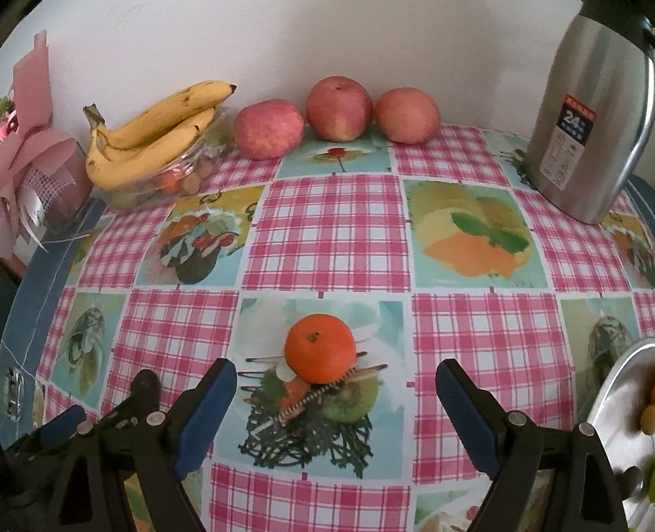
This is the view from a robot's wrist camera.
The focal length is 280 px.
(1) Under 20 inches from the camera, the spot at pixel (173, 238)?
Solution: yes
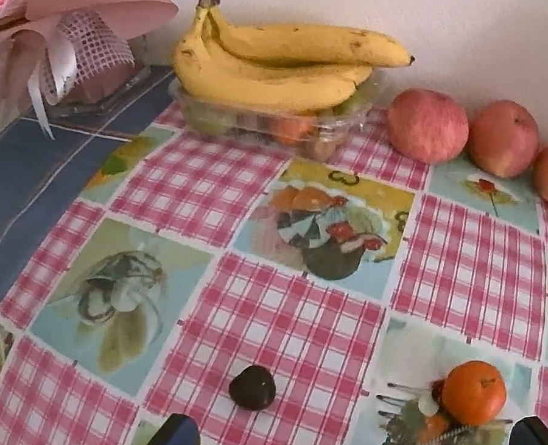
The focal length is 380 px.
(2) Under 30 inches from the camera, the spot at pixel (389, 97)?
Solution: yes
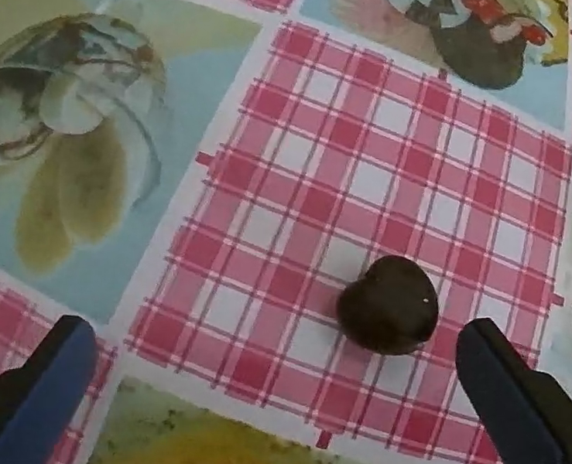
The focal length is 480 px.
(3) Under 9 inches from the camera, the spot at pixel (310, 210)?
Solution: yes
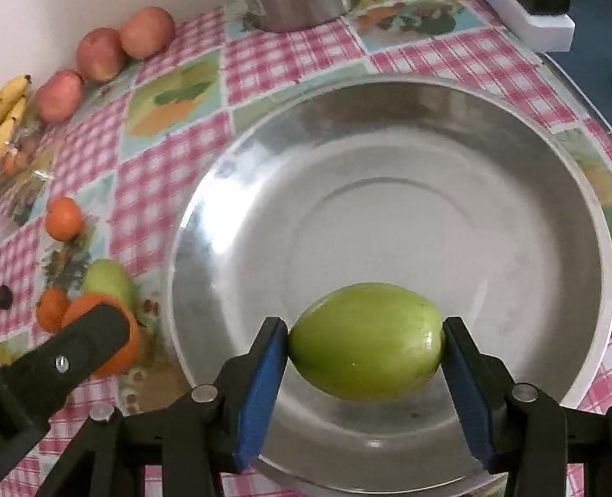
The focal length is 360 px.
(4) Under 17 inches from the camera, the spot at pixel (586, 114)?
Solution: yes
